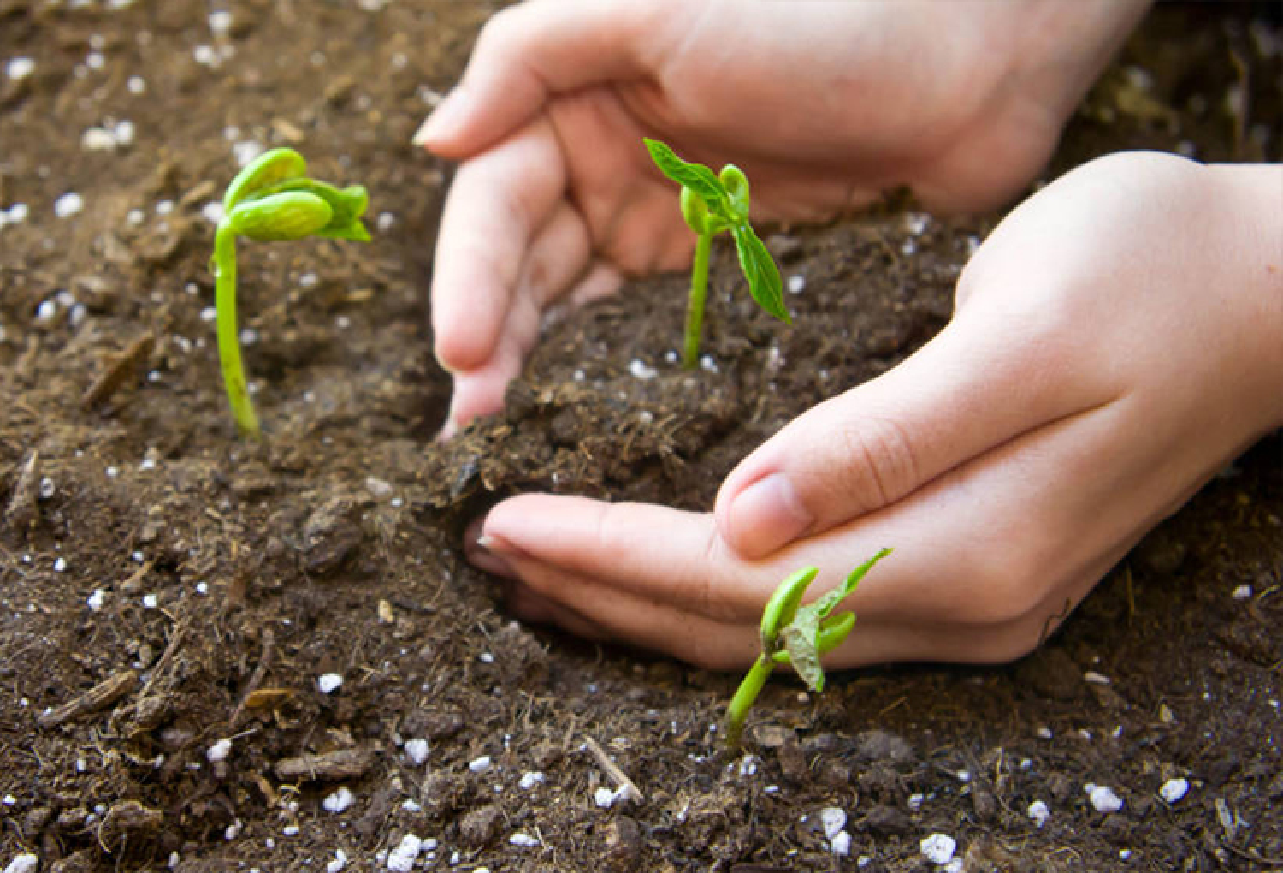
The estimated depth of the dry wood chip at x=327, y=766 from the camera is 294mm.
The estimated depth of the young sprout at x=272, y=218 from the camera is 306mm.
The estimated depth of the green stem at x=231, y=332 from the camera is 327mm.
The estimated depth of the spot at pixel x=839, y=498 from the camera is 298mm.
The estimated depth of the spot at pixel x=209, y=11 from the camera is 421mm.
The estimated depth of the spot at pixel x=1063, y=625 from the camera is 329mm.
